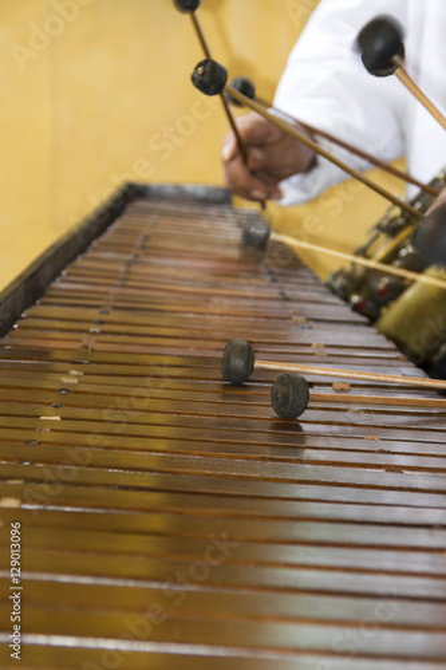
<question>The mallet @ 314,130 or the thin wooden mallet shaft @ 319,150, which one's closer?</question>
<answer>The thin wooden mallet shaft</answer>
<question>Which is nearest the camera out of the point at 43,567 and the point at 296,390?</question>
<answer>The point at 43,567</answer>
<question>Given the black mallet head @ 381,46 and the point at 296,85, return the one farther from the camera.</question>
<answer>The point at 296,85</answer>
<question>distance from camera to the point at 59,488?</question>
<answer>33.2 inches</answer>
